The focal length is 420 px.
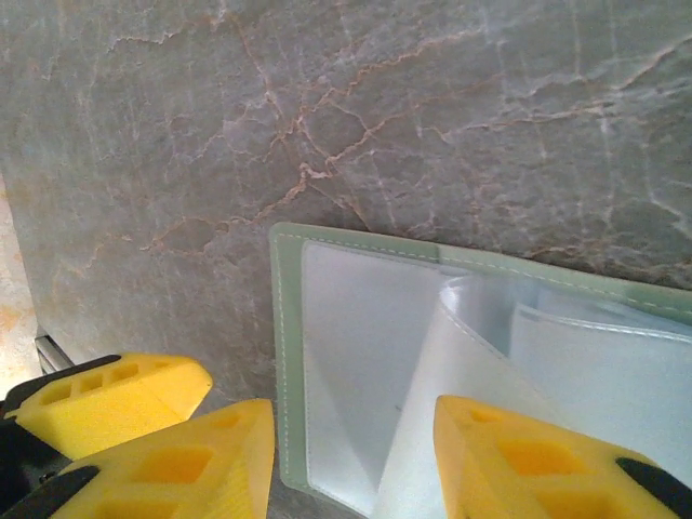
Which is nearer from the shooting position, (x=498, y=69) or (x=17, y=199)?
(x=498, y=69)

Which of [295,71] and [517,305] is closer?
[517,305]

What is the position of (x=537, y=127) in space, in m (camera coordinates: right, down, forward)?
(0.040, -0.028, 0.091)

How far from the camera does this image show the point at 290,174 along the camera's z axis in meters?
0.145

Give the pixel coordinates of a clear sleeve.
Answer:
(454, 357)

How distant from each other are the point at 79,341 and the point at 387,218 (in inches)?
15.02

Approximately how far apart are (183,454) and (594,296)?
8.6 centimetres

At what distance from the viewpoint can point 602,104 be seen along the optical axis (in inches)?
3.23

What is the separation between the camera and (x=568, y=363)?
9.1 centimetres

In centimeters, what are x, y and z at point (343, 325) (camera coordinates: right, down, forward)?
(-0.2, 2.2, 13.3)

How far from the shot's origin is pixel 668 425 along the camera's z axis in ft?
0.271

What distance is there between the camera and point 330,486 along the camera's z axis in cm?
15.7

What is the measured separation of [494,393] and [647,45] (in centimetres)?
7.8

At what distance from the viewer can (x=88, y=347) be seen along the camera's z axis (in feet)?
1.220

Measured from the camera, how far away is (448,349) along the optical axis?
0.354 feet

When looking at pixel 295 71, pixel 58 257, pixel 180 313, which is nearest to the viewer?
pixel 295 71

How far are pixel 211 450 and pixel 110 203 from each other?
0.770 feet

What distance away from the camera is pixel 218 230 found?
0.184m
